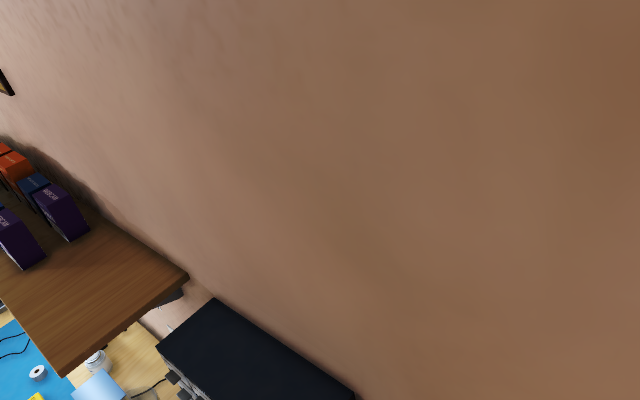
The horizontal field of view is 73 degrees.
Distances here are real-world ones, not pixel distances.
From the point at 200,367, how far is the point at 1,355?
144.9 centimetres

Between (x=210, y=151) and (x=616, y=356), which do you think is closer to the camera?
(x=616, y=356)

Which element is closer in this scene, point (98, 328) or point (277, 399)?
point (277, 399)

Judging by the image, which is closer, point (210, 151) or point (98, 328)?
point (210, 151)

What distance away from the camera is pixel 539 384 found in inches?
16.12

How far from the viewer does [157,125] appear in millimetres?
657

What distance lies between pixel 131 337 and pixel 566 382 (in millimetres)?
1678

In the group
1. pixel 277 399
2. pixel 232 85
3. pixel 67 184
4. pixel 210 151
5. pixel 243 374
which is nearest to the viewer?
pixel 232 85

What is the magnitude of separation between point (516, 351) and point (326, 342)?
0.335 m

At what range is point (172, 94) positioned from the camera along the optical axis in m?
0.574

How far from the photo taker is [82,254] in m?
1.083

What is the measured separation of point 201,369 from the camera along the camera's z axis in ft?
2.596

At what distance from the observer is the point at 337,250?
0.515 meters

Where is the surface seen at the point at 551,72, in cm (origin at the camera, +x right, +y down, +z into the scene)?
(13.7, -7.5, 25.6)

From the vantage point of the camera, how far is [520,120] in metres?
0.284

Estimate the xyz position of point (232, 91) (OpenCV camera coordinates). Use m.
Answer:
(-0.097, -0.120, 0.480)

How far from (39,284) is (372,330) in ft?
2.801

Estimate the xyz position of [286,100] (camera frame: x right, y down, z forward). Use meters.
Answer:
(-0.033, -0.098, 0.428)

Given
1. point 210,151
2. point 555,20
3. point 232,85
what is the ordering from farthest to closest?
point 210,151 > point 232,85 > point 555,20

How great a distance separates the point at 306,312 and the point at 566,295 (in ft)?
1.336

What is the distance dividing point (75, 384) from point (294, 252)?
142.8 centimetres

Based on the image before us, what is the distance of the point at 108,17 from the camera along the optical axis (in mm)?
575

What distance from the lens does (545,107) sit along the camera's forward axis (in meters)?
0.269
